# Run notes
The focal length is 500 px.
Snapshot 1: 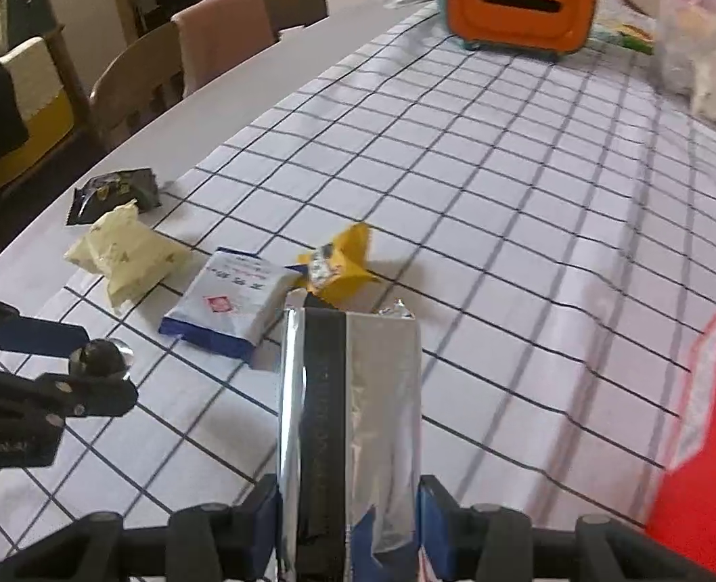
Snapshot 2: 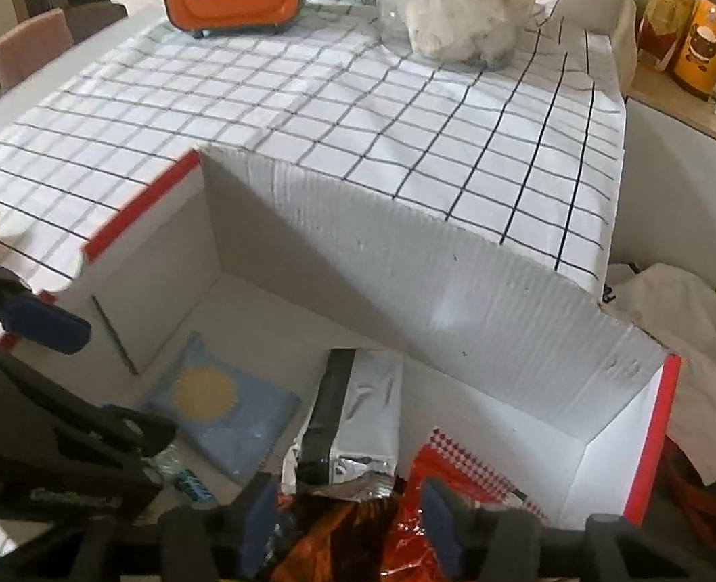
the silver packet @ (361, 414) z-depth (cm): 24
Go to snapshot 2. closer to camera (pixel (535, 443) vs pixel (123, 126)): pixel (535, 443)
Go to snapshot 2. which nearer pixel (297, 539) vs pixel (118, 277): pixel (297, 539)
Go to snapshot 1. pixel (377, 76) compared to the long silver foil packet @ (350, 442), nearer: long silver foil packet @ (350, 442)
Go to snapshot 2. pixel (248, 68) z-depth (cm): 57
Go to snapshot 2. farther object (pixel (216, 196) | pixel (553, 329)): pixel (216, 196)
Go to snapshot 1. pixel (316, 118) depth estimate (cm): 47
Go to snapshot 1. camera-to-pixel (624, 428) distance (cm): 25
